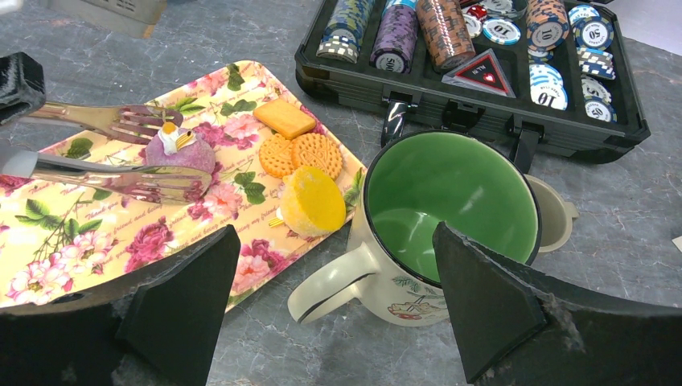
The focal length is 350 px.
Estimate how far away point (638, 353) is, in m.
0.05
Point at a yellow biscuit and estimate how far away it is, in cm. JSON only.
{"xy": [316, 152], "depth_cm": 30.4}
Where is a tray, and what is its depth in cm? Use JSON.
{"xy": [81, 235], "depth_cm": 27.3}
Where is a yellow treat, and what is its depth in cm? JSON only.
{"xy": [277, 112], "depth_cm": 33.0}
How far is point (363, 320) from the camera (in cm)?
26.2
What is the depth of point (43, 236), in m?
0.27
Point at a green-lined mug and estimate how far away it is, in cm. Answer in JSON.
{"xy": [439, 178], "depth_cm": 25.1}
